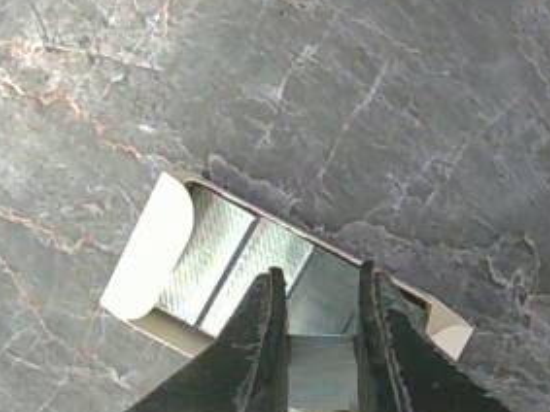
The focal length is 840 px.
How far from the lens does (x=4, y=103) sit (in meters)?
0.18

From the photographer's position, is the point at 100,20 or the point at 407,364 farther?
the point at 100,20

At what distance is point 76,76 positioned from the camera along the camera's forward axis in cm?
17.5

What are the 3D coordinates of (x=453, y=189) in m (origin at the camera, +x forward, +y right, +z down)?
(0.168, 0.036, -0.003)

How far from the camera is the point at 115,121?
0.17 meters

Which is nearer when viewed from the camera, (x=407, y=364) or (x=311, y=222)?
(x=407, y=364)

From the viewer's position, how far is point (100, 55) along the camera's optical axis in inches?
6.83

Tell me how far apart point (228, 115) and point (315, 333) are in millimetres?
47

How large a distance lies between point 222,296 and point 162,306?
0.040 feet

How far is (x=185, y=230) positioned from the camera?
0.16 meters

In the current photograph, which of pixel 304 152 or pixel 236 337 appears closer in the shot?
pixel 236 337

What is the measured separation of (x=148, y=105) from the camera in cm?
17.4

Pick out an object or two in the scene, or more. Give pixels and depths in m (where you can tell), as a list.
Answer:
- small clear plastic box (185, 257)
- table (98, 18): 0.172 m

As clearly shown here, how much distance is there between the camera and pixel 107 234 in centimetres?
17.9

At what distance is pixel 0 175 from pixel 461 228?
0.10 m

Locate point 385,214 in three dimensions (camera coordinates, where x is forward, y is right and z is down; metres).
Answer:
(0.170, 0.023, 0.002)

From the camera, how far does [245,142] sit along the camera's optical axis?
0.565ft

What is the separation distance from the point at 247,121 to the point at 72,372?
67 mm
